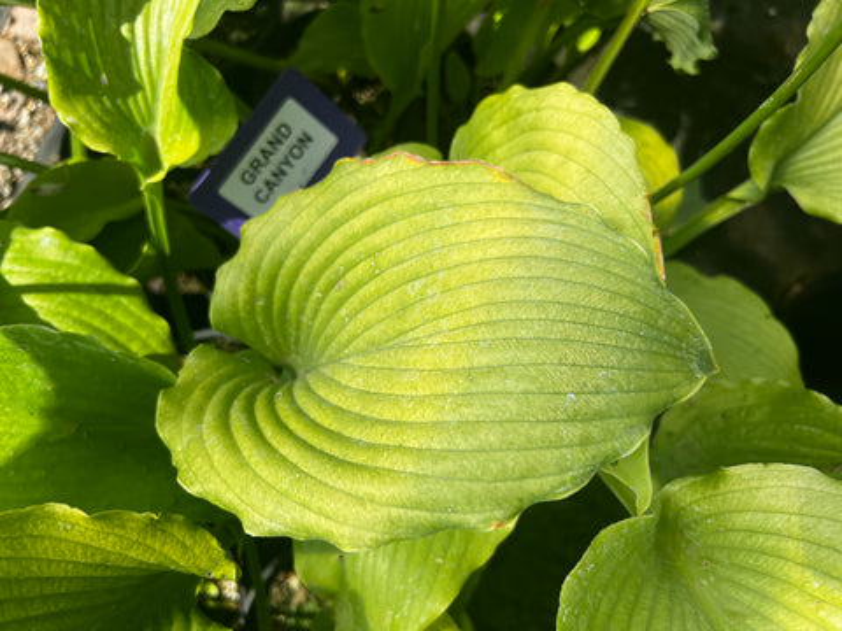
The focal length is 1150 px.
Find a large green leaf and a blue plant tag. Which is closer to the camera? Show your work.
Large green leaf: at (421, 356), depth ≈ 48.7 cm
Blue plant tag: at (276, 153), depth ≈ 63.3 cm
Comparison: 48.7 < 63.3
Closer to the camera: large green leaf
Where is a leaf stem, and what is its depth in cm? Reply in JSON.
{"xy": [165, 262], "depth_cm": 61.9}
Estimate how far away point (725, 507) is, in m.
0.542
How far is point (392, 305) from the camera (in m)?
0.504
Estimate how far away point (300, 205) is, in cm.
53.5
